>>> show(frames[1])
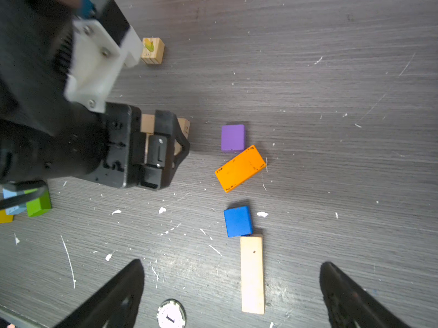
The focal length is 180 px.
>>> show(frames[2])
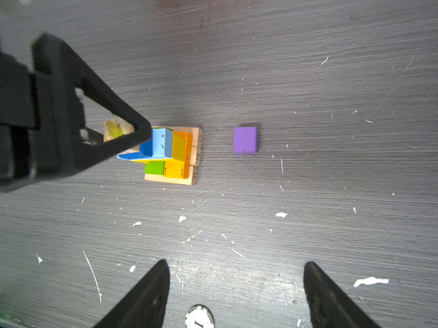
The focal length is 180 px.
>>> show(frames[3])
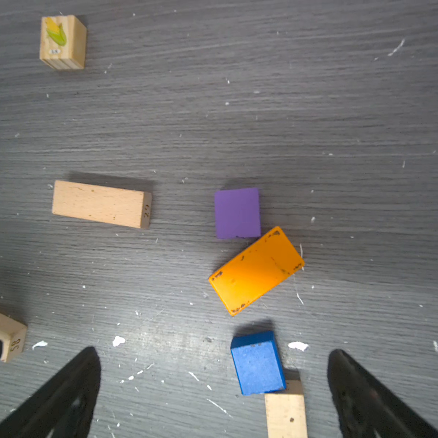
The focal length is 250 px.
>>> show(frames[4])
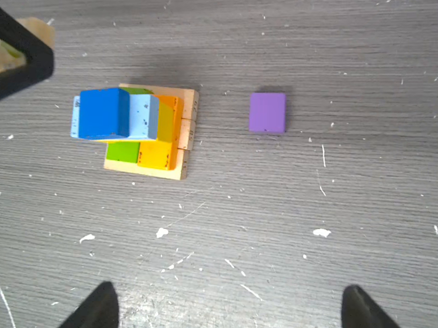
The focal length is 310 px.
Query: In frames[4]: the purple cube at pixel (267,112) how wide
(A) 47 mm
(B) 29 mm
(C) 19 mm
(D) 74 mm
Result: (B)
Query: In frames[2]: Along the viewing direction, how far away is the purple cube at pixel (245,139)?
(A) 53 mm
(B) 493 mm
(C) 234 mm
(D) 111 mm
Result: (C)
